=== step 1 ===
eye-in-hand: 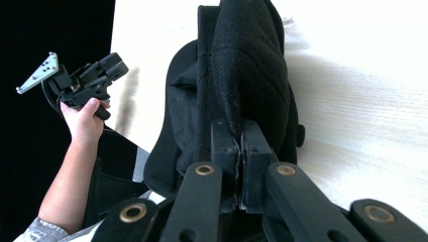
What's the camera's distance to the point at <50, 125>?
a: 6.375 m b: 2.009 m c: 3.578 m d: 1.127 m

d

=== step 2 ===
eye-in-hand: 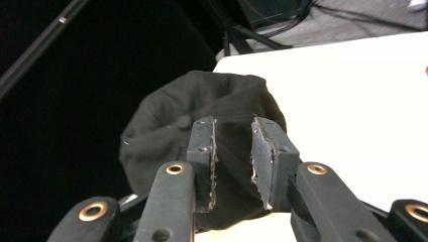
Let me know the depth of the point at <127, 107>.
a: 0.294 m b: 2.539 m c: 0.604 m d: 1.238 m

d

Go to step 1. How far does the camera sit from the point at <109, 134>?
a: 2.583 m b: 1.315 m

b

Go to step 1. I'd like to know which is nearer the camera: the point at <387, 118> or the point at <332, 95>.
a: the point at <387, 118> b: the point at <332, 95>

a

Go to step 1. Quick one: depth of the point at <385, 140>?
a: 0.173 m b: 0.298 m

a

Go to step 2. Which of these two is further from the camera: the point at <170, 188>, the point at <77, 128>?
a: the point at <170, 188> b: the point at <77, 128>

b

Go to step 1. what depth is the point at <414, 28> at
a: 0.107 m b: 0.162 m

b

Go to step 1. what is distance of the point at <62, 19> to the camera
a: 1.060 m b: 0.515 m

a

